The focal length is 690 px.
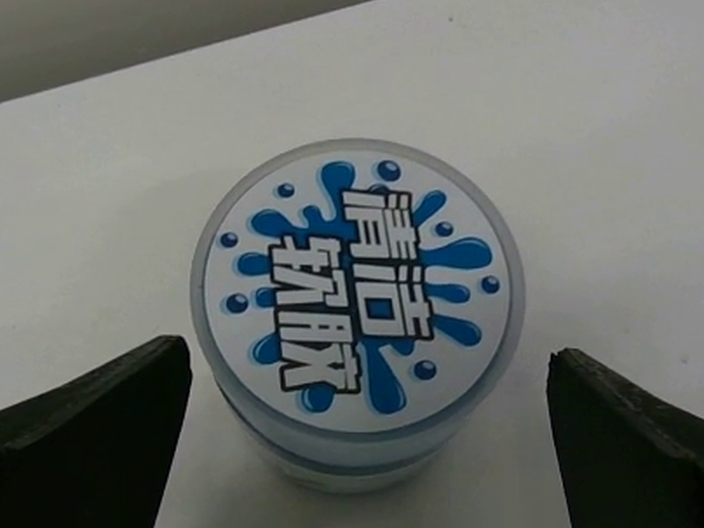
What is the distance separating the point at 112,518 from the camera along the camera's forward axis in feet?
0.381

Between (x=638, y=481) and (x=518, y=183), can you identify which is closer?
(x=638, y=481)

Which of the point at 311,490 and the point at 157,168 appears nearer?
the point at 311,490

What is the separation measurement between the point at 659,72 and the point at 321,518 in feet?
0.628

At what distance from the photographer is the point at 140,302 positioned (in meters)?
0.199

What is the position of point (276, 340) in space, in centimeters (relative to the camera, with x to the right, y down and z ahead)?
(-1.3, 1.4, 12.2)

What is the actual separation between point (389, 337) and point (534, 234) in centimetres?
10.5

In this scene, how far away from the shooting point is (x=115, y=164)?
21.8 centimetres

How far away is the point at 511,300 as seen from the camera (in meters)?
0.129

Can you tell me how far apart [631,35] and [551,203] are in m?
0.082

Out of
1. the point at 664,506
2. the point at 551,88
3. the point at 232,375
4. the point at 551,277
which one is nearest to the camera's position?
the point at 664,506

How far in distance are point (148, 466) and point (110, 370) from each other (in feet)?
0.068

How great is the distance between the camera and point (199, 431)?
0.184m

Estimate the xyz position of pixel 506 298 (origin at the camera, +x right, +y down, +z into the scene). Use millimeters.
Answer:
(29, 7, 127)

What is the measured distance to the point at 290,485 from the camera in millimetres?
178

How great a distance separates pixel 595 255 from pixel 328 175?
0.358ft

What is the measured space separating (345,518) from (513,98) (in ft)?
0.484

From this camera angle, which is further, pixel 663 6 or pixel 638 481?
pixel 663 6

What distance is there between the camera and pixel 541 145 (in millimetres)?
226

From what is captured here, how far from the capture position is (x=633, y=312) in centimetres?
20.1

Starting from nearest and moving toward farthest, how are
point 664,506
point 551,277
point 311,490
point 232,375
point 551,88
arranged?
1. point 664,506
2. point 232,375
3. point 311,490
4. point 551,277
5. point 551,88

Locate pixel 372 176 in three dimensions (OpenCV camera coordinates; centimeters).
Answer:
(0.4, -1.7, 13.7)

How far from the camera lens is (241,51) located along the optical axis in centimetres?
24.0
